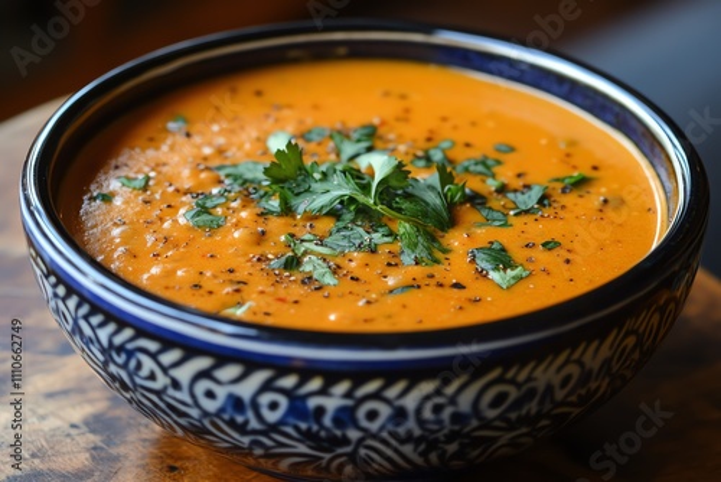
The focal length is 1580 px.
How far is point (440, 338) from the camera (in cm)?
34.7
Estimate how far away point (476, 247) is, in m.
0.420
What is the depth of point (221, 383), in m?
0.354
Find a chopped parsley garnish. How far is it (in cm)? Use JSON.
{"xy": [498, 264], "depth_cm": 40.8}
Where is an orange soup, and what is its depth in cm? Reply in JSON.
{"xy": [361, 198], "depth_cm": 42.7}
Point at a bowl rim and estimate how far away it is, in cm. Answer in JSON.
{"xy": [355, 342], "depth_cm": 34.5}
